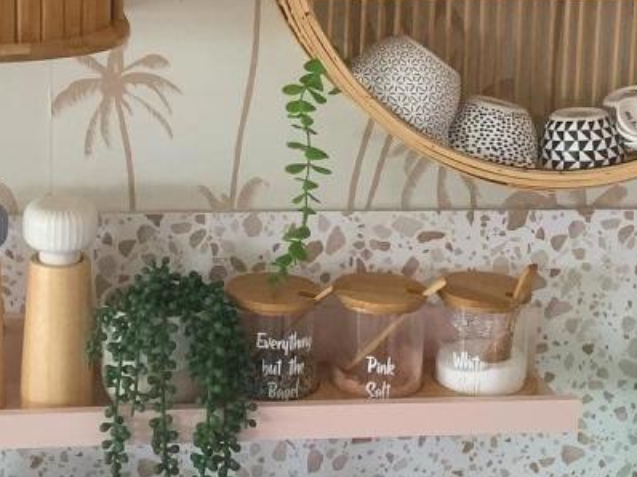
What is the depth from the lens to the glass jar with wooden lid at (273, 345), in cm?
167.3
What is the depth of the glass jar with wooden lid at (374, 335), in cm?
169.1
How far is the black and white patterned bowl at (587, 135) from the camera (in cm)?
173.1
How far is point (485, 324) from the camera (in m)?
1.697
